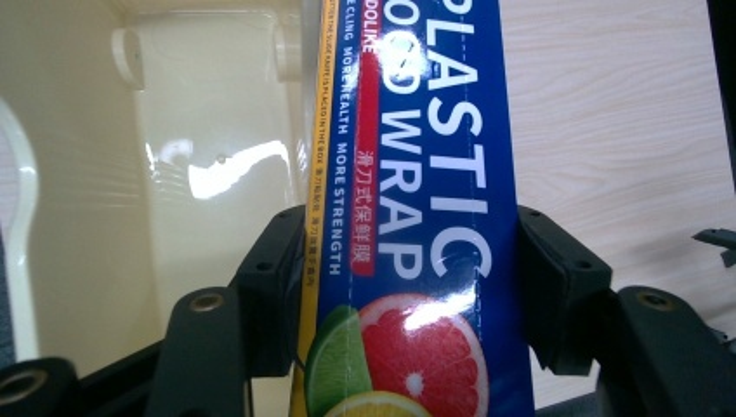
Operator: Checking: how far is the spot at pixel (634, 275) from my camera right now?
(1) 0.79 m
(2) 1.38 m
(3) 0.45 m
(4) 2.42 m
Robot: 3
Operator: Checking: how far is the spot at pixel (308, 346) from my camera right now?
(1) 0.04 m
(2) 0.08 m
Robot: 2
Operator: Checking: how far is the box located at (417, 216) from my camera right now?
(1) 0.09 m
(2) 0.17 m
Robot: 1
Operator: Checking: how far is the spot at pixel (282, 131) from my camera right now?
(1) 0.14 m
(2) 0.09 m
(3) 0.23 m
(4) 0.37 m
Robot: 4
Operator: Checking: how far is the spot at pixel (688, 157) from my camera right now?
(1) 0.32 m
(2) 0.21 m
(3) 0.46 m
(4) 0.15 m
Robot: 3
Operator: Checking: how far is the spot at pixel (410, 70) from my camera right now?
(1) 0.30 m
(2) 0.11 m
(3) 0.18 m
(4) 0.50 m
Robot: 2
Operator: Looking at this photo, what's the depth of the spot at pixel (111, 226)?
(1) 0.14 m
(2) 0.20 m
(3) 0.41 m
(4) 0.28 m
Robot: 4
